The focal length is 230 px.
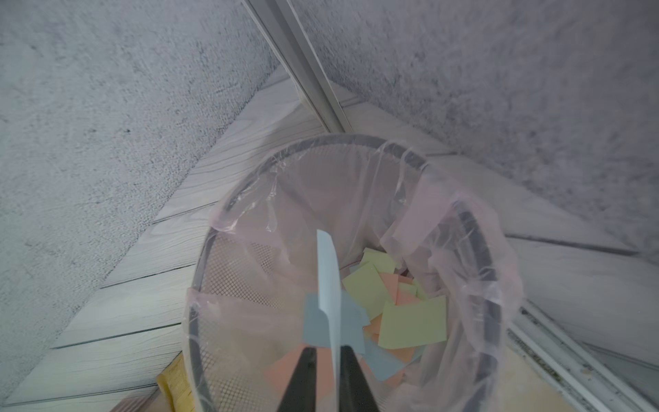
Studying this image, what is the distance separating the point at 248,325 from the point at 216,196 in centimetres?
21.6

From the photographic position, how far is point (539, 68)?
0.427ft

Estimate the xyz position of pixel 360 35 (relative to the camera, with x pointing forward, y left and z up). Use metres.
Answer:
(0.221, -0.033, 0.161)

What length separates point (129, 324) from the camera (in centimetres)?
39.9

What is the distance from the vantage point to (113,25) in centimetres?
21.9

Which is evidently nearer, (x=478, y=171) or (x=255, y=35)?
(x=478, y=171)

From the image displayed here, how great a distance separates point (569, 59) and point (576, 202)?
0.124 metres

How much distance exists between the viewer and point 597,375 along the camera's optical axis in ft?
0.868

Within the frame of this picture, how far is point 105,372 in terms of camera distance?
1.384 ft

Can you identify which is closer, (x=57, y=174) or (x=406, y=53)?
(x=406, y=53)

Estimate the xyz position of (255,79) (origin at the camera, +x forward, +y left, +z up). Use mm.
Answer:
(326, 100, 179)

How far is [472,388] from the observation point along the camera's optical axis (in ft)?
0.372

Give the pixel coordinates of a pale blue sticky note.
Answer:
[327, 278]

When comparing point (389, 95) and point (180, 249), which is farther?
point (180, 249)

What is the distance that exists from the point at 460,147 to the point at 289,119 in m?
0.232

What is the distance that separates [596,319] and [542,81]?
0.271 meters

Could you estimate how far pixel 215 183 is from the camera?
0.358 metres

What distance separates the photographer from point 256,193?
0.217m
